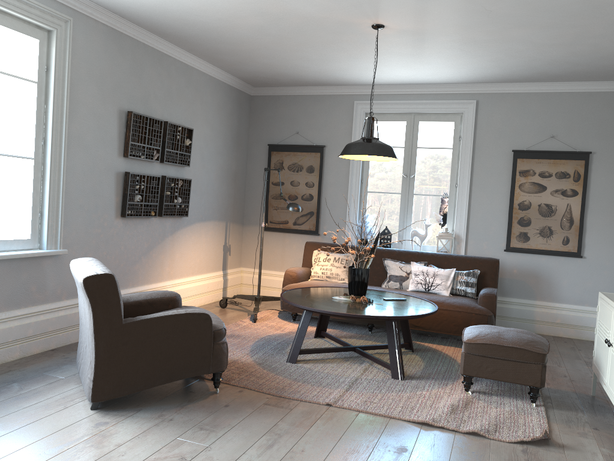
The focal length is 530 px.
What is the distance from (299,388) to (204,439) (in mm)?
967

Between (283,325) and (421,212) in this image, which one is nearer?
(283,325)

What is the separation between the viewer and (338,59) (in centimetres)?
538

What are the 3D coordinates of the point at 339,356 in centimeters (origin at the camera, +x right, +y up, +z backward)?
(27, -108, -443)

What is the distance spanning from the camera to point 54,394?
3238 millimetres

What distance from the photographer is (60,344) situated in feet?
13.8

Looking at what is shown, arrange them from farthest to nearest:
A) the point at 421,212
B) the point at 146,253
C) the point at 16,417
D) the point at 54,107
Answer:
1. the point at 421,212
2. the point at 146,253
3. the point at 54,107
4. the point at 16,417

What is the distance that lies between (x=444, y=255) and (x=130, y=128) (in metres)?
3.39

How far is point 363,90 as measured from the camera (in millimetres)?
6507

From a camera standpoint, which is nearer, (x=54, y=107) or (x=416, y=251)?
(x=54, y=107)

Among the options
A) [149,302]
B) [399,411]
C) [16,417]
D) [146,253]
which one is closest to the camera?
[16,417]

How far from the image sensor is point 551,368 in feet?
14.8

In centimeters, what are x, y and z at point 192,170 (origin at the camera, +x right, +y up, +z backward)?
(-126, 62, -588)

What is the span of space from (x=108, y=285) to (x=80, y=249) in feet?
5.22

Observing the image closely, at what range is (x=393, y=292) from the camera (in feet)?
16.2

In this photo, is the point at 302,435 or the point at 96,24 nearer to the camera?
the point at 302,435

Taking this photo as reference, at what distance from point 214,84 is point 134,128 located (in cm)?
164

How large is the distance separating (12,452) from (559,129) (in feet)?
18.7

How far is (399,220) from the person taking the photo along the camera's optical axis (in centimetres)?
645

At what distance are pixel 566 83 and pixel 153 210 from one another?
452 cm

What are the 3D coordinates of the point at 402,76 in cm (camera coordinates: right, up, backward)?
(106, 167, -590)

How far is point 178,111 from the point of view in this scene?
5.55m

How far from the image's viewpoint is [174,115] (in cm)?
549
